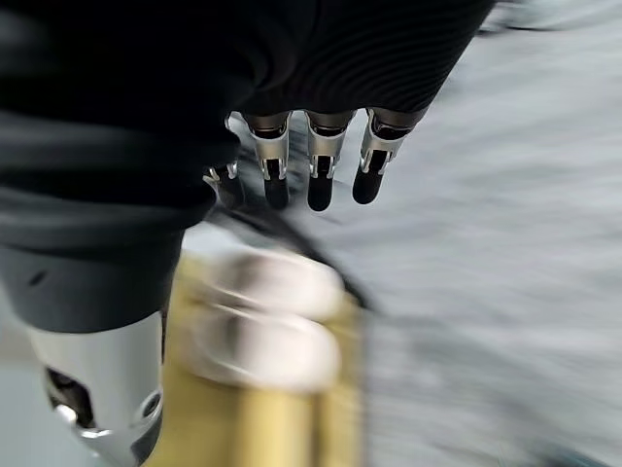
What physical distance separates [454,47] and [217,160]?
0.210ft

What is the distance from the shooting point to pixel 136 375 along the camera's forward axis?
64 mm

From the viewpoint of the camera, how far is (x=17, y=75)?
0.125ft

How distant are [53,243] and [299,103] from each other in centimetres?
7.9

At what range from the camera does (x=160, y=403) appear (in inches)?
3.38

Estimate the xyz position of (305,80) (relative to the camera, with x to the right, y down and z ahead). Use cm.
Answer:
(0.2, -4.4, 8.1)

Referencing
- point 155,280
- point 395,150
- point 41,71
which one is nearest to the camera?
point 41,71

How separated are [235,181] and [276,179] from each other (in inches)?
1.06

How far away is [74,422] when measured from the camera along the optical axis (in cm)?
7.3

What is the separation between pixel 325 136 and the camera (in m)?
0.149

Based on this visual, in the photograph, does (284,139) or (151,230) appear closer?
(151,230)

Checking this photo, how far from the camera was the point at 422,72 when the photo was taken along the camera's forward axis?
3.17 inches

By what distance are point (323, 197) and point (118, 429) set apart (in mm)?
165

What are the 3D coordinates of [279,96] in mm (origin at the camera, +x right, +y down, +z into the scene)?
(-5, -45, 91)

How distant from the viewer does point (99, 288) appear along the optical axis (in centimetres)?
5.0

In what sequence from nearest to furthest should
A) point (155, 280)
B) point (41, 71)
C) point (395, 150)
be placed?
point (41, 71), point (155, 280), point (395, 150)

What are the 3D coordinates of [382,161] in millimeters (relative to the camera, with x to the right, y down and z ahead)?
(47, -48, 167)

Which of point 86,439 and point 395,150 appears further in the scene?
point 395,150

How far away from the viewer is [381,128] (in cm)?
13.0

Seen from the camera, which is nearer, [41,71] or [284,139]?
[41,71]

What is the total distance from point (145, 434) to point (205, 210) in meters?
0.066

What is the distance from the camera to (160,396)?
0.082 m
